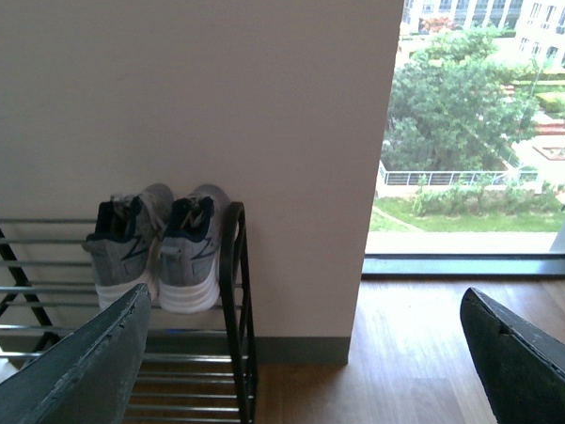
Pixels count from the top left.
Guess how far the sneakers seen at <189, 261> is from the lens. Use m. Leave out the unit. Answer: 0.456
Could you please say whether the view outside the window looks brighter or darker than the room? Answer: The view outside the window looks much brighter than the room.
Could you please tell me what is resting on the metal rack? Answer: A pair of sneakers is resting on the metal rack.
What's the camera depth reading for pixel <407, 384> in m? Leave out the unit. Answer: 0.926
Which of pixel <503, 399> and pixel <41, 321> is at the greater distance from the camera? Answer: pixel <41, 321>
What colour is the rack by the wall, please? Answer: The rack is black or very dark.
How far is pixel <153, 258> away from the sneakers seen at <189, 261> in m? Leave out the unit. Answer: 0.095
